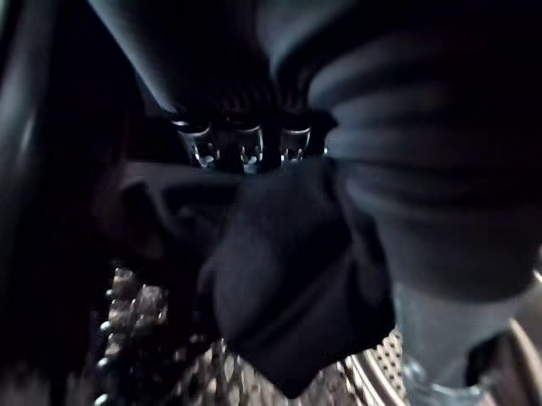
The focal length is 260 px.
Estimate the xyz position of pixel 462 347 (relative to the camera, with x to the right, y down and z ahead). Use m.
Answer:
(0.054, 0.038, 0.078)

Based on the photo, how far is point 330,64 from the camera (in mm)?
70

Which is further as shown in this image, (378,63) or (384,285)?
(384,285)

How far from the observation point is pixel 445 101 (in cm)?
6.2

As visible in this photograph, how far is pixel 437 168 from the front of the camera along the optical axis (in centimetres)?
6.8

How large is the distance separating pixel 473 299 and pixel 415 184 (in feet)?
0.119

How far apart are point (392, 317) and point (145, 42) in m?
0.112

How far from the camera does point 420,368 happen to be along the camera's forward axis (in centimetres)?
8.8

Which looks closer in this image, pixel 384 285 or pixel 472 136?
pixel 472 136

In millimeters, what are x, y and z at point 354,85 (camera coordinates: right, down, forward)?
(20, -35, 70)

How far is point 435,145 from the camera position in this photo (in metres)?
0.067

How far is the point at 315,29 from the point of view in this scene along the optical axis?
0.209 feet

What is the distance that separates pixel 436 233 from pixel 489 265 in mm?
16

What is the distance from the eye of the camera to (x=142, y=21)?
7.4 centimetres

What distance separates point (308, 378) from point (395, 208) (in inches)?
2.73

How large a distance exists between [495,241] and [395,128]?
0.040 m

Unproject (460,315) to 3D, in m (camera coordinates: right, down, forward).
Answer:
(0.052, 0.028, 0.075)

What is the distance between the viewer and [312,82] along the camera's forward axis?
0.077 meters

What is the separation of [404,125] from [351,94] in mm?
16

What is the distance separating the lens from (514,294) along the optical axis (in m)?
0.073
